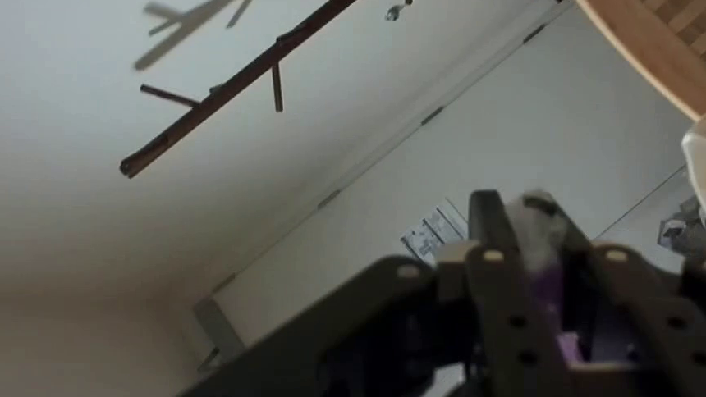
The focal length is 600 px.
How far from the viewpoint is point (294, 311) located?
125.38 inches

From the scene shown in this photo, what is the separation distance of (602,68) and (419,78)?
36.53 inches

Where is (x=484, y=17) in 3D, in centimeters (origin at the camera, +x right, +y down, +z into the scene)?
(61.4, -84.5, 273.3)

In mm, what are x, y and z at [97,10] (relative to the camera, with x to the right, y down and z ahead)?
(-602, -449, 1475)

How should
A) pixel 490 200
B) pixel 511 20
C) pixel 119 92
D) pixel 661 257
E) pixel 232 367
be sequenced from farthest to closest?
pixel 511 20
pixel 661 257
pixel 119 92
pixel 490 200
pixel 232 367

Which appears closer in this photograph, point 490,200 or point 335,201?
point 490,200

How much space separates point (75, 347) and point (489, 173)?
201.6 cm

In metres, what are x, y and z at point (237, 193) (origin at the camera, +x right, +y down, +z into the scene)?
(-0.530, -0.023, 2.864)

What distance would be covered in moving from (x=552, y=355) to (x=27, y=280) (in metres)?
2.657

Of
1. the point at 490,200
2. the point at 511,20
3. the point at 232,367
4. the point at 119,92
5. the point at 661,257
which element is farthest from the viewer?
the point at 511,20

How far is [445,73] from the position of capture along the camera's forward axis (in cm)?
302.2

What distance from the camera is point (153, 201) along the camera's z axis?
2462 millimetres

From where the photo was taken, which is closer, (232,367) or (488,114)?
(232,367)

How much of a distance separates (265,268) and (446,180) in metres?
1.081

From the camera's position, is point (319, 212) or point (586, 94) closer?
point (586, 94)

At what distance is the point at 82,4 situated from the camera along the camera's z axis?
1436 mm

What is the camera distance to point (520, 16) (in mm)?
2963

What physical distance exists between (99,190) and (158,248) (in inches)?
28.51

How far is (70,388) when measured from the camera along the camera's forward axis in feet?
8.280

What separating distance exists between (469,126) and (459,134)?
6.7cm

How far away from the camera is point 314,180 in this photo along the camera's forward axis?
10.586 ft

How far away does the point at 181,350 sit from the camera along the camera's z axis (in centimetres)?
327.1

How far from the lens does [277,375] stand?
0.094 meters
